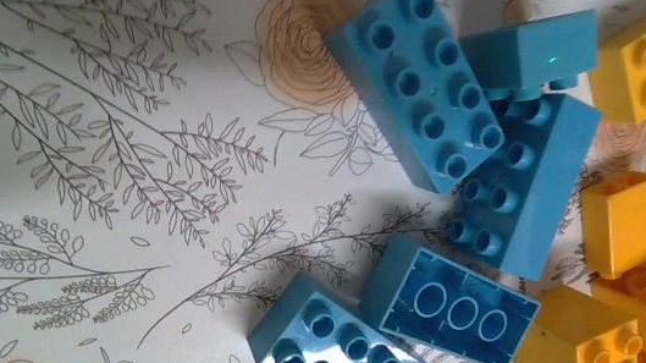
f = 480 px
Do you know how wide the small blue brick at pixel <423, 298> is in cm?
I'd say 3.0 centimetres.
Please compare the small blue brick at pixel <423, 298> and the blue lego at pixel <398, 51> and say which is nearer to the camera.
That would be the blue lego.
How far is the small blue brick at pixel <423, 298> located from the blue lego at pixel <398, 51> in cm?
It's about 8.5 centimetres.
